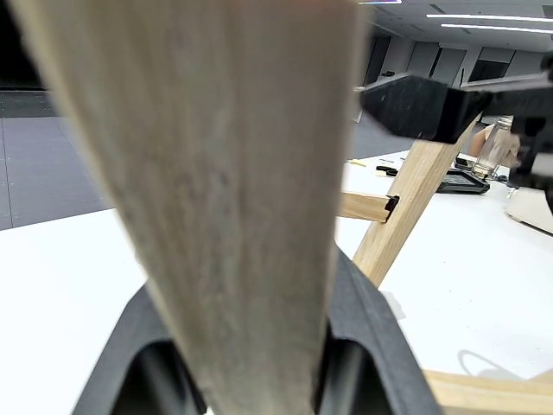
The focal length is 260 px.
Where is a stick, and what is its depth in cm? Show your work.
Location: (409, 179)
Edges: (393, 182), (427, 203)
Apparent size = √((427 - 393)² + (203 - 182)²) = 40 px
True size ≈ 2.9 cm
Depth = focal length · true size / apparent size = 260 · 2.9 / 40 = 18.9 cm
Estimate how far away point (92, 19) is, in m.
0.032
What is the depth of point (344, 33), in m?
0.034
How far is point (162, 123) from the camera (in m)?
0.038
